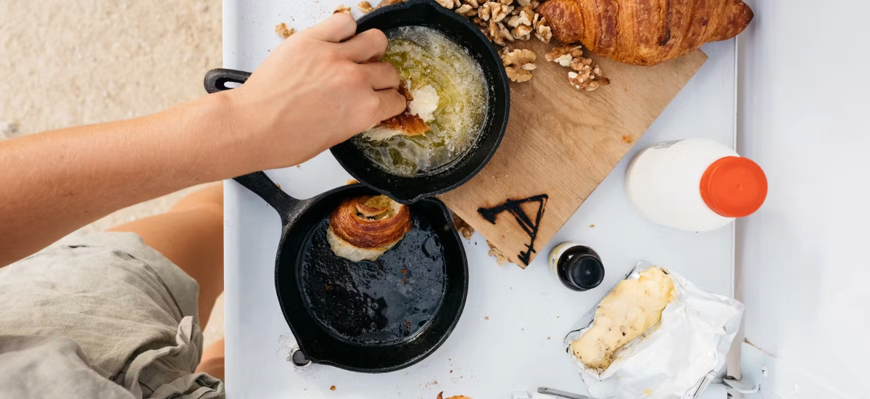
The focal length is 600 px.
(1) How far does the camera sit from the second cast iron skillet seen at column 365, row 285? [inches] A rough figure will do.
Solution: around 21in
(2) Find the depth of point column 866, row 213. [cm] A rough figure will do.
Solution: around 46cm
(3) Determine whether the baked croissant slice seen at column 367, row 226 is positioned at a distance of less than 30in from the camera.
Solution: yes
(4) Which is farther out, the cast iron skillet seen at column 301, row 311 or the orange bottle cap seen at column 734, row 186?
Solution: the cast iron skillet
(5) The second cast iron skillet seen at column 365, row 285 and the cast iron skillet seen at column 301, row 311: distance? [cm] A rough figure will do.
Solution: around 6cm
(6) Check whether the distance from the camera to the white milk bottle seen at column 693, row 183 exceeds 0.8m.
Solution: no
